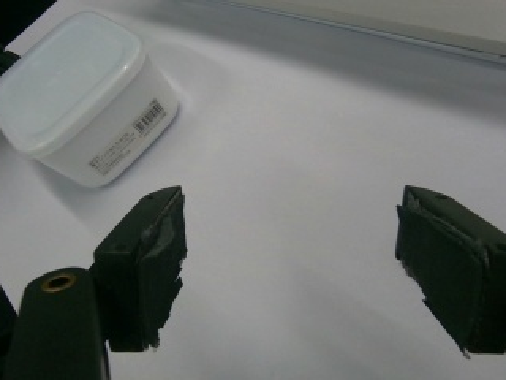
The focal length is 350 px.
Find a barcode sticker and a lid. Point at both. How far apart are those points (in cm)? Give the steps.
Barcode sticker: at (124, 144), depth ≈ 25.7 cm
Lid: at (76, 68), depth ≈ 24.1 cm
Offset across the image ≈ 5.9 cm
Depth offset = 25.7 - 24.1 = 1.6 cm
Distance = √(offset across the image² + depth offset²) = √(5.9² + 1.6²) = 6.1 cm
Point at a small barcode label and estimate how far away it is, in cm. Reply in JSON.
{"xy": [147, 122], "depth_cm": 26.1}
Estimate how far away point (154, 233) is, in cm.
7.9
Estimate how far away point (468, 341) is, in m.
0.072
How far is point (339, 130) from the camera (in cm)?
22.5
